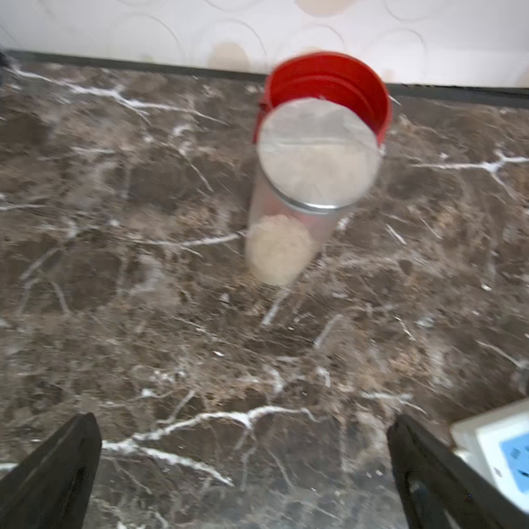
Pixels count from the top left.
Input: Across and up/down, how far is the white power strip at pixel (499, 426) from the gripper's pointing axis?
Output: To line the gripper up with the white power strip at pixel (499, 426) in its own frame, it should move 21.1 cm right and 13.2 cm down.
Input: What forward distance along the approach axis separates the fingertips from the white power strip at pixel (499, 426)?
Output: The white power strip at pixel (499, 426) is 9.7 cm ahead.
